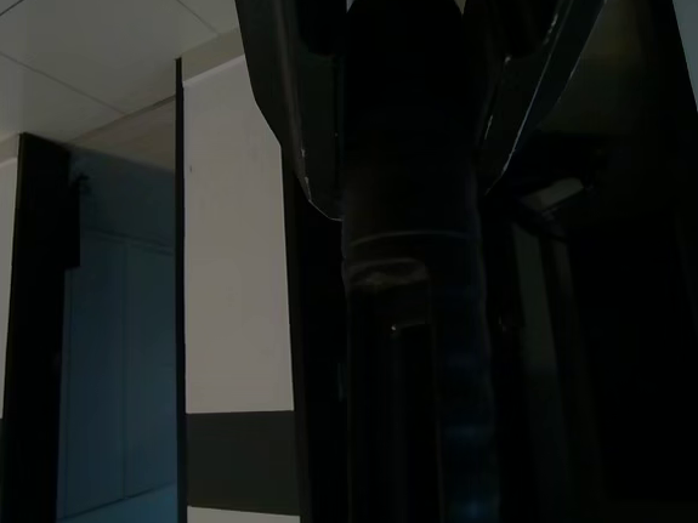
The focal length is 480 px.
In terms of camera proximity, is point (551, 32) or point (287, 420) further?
point (287, 420)

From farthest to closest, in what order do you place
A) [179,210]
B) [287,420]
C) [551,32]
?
[179,210] > [287,420] > [551,32]

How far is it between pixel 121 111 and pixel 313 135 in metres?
1.366

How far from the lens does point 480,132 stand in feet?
0.245

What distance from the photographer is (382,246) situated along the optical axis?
0.066m

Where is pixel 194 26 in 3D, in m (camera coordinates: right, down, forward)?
(-0.316, -0.483, 0.993)

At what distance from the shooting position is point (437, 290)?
6.4 cm

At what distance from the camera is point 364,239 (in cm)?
6.8

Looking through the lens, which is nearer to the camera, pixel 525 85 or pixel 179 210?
pixel 525 85

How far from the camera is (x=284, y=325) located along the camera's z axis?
82.0 cm

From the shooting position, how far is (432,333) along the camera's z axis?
0.062m

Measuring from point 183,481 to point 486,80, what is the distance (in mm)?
950

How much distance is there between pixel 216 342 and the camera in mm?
875

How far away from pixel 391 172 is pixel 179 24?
108.9 cm

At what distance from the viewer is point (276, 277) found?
0.842 metres

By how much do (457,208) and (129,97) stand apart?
4.351 feet

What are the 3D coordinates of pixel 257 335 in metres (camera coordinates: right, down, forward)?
(-0.158, 0.130, 0.840)

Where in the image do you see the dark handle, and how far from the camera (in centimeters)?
(408, 279), 6.5 centimeters
